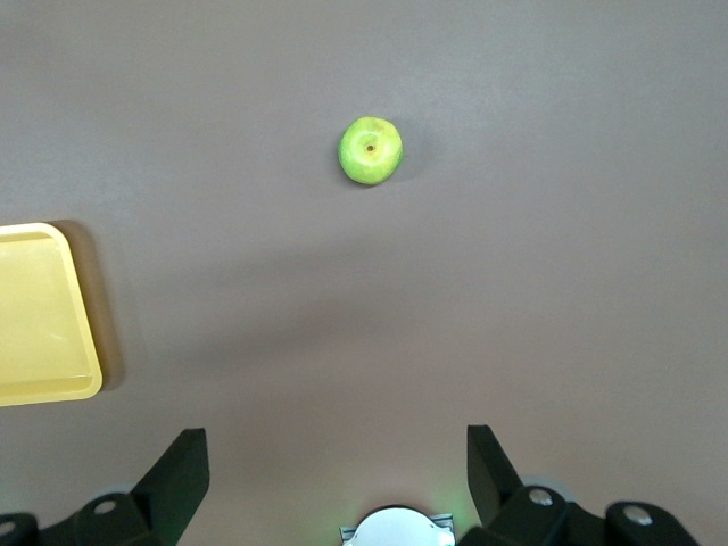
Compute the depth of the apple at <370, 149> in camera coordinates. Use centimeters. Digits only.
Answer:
53
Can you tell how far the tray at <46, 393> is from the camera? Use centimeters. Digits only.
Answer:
65
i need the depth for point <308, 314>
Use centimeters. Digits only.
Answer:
65
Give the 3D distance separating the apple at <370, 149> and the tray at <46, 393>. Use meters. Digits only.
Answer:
0.60
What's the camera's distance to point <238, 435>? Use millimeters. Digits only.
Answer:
695
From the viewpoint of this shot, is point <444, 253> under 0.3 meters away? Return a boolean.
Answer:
false
